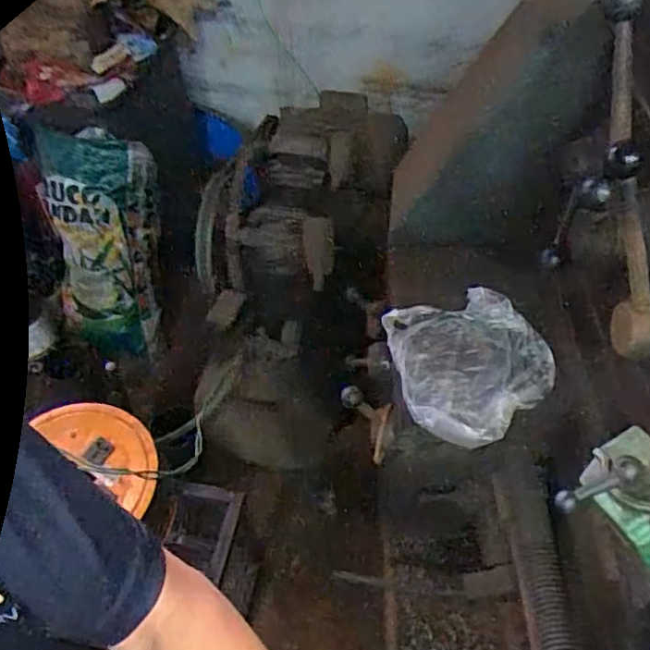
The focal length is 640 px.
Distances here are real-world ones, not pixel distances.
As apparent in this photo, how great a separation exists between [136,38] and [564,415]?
1404 mm

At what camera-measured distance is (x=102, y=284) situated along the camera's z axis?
1.658 meters

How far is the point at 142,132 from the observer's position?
59.78 inches

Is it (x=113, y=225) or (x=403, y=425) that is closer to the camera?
(x=403, y=425)

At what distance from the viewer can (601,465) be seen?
1.812ft

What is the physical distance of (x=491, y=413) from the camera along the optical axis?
2.638 feet

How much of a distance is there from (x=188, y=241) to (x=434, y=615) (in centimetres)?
101.4

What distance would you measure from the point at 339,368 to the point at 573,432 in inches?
17.68

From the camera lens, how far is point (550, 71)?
2.689 ft

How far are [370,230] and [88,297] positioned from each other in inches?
36.47

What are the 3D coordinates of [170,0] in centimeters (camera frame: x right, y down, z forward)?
(-36.7, -77.2, 154.1)

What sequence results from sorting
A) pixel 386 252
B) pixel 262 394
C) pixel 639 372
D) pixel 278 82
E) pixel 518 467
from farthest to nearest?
pixel 278 82, pixel 262 394, pixel 386 252, pixel 518 467, pixel 639 372

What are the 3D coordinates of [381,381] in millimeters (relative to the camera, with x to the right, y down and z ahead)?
(91, 91, 1039)

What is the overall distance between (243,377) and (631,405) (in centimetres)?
79.5

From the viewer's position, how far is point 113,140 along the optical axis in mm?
1524

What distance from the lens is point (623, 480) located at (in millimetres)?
514

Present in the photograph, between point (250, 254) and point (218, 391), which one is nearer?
point (250, 254)

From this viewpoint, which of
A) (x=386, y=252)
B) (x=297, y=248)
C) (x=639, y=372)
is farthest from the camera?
(x=297, y=248)

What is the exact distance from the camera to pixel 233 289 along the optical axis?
121.2 cm

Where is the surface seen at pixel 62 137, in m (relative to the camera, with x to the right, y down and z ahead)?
(-0.619, -0.442, 1.526)

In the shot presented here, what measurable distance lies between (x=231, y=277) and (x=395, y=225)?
0.351 meters

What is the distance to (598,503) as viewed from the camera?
0.529 metres

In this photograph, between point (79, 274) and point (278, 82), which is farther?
point (278, 82)
